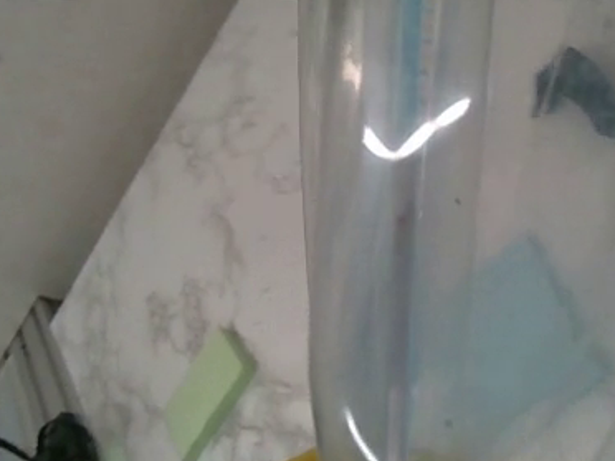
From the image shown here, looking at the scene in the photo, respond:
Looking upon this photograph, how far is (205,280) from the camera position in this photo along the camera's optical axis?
0.52m

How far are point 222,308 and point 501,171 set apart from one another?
0.31m

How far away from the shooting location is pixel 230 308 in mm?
475

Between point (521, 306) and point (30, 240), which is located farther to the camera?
point (30, 240)

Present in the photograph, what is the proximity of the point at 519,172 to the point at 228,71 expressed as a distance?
46.9 cm

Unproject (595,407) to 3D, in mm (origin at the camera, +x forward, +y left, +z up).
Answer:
(212, -98, -60)

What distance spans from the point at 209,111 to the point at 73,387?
0.28 m

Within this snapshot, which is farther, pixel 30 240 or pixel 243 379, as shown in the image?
pixel 30 240

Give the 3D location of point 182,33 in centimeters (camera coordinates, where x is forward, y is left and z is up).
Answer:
(73.1, 13.4, 21.5)

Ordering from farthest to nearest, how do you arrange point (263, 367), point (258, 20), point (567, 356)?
point (258, 20)
point (263, 367)
point (567, 356)

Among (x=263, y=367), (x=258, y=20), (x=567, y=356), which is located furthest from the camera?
(x=258, y=20)

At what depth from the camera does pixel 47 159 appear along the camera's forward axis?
2.357ft

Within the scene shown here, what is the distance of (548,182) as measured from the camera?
20.7 centimetres

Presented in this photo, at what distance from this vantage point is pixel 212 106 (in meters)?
0.63

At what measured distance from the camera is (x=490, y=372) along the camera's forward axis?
209mm

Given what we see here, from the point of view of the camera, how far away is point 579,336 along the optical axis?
0.684ft

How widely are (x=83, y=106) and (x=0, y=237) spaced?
0.16 m

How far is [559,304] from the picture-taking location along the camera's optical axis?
0.21 m

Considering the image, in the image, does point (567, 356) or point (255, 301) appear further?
point (255, 301)

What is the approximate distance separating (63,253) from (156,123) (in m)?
0.18

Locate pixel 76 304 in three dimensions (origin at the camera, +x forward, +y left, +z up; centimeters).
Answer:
(68.4, 23.0, -7.5)

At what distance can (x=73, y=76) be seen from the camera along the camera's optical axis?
2.294ft

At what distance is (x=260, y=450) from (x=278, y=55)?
336 mm
